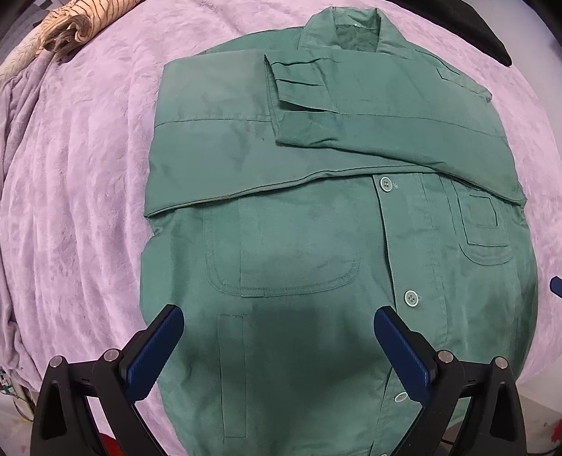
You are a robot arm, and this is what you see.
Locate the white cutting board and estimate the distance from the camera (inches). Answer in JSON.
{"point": null, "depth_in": null}
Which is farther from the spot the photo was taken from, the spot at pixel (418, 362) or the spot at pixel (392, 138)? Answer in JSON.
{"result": "spot at pixel (392, 138)"}
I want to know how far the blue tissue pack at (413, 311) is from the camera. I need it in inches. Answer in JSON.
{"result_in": null}
